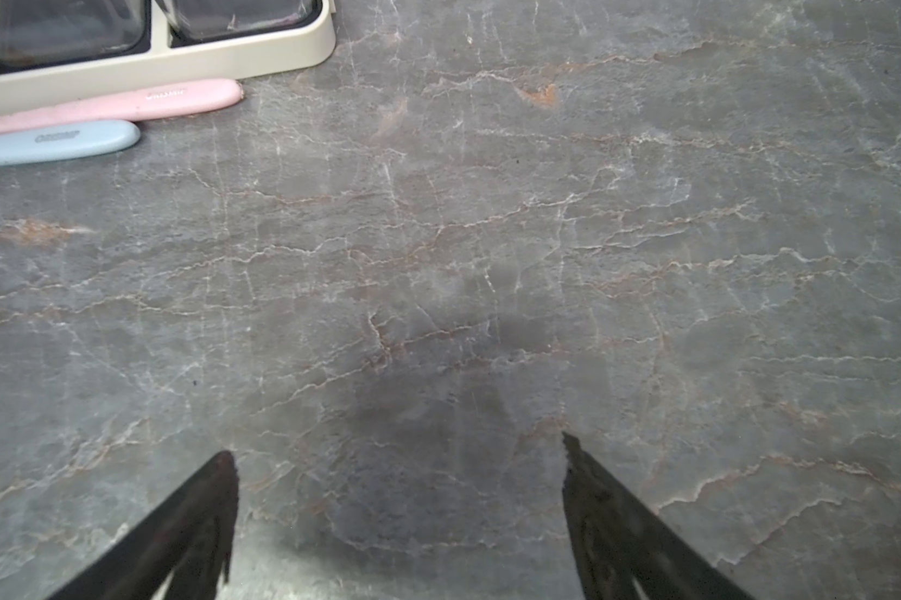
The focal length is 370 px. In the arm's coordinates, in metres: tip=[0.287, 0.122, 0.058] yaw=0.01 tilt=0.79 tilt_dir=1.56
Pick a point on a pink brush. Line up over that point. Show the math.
Pink brush: at (176, 99)
Spot straight below the gripper: (398, 453)
Gap right in the image ≈ -0.105 m
Gap up in the image ≈ 0.141 m
Image right, in the arm's axes = (cos(yaw), sin(yaw)) = (cos(0.01), sin(0.01)) = (1.000, 0.010)
Image up, in the arm's axes = (-sin(yaw), cos(yaw)) = (-0.010, 1.000)
Move = gap right * image right + gap up * image up = -0.105 * (1.000, 0.010) + 0.141 * (-0.010, 1.000) = (-0.106, 0.140) m
Target = tip + move = (0.287, 0.122) + (-0.106, 0.140) = (0.181, 0.262) m
Length of the move = sqrt((-0.106)^2 + 0.140^2) = 0.176 m
Lined up before the move (within 0.02 m)? 0.176 >= 0.02, so no
